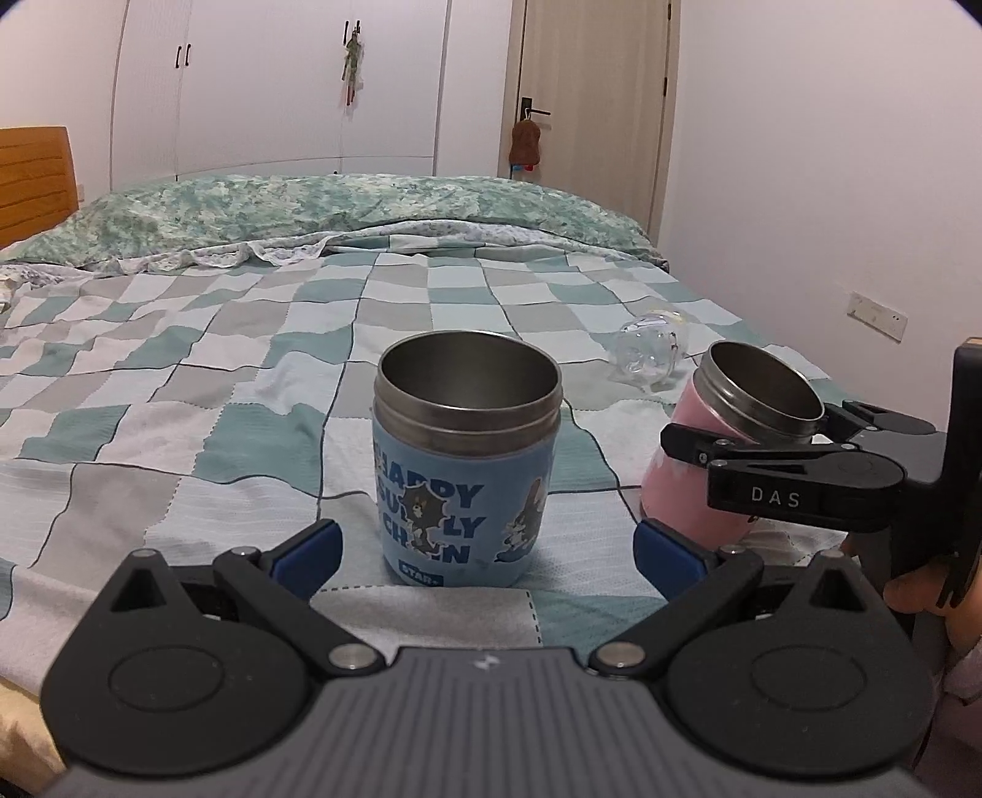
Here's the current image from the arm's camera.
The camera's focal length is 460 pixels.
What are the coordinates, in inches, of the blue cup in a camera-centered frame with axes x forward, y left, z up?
[6.4, 0.4, -0.6]

